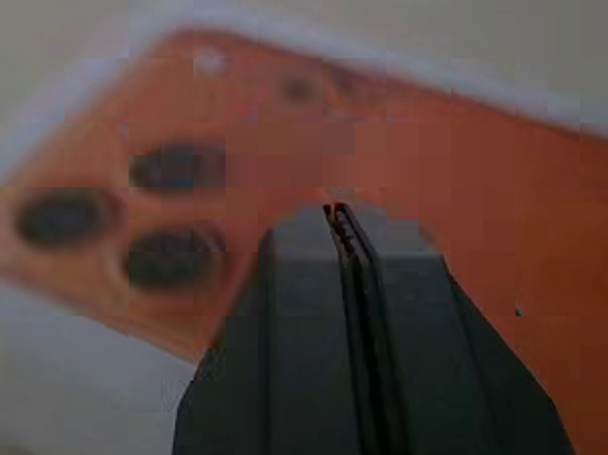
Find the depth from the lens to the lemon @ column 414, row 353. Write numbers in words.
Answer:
No lemon in this image.
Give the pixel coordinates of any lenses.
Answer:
column 172, row 260
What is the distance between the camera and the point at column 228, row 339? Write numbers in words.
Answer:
Seven centimetres.
